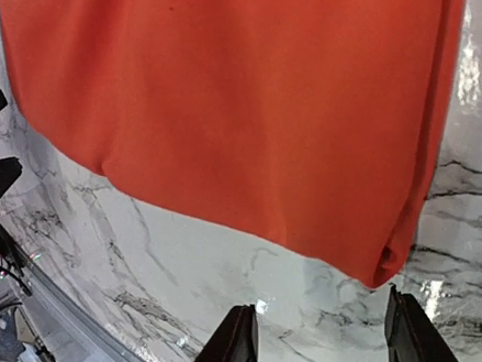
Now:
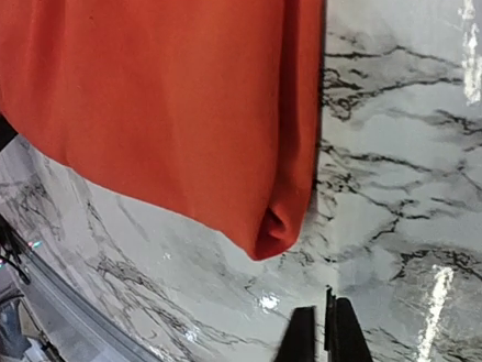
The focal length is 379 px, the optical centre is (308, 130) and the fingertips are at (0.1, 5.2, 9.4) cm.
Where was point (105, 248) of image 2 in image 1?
[127, 284]
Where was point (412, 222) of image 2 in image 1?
[447, 300]
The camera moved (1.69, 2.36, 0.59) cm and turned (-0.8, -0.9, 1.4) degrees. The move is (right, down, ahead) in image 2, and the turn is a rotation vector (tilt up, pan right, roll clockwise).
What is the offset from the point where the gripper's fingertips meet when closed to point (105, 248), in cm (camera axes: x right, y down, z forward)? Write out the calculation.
In image 1: (127, 284)
Lens distortion: too large to triangulate
Depth by eye ≈ 20.1 cm
Right of the camera ≈ -12.4 cm
Down from the camera ≈ 7.1 cm
From the fingertips = (right, down, depth) − fingertips = (-12.4, 7.1, 20.1) − (0.1, 5.2, 9.4) = (-12.5, 1.9, 10.7) cm
Is that point where the fingertips would close? no
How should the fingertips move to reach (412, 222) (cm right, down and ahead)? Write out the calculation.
In image 1: (447, 300)
Lens distortion: too large to triangulate
Depth by eye ≈ 9.2 cm
Right of the camera = (x − centre x) × depth / focal length = (412 − 308) × 9.2 / 379 = 2.5 cm
Down from the camera = (y − centre y) × depth / focal length = (222 − 130) × 9.2 / 379 = 2.2 cm
From the fingertips = (right, down, depth) − fingertips = (2.5, 2.2, 9.2) − (0.1, 5.2, 9.4) = (2.4, -3.0, -0.2) cm
Is that point where the fingertips would close? no
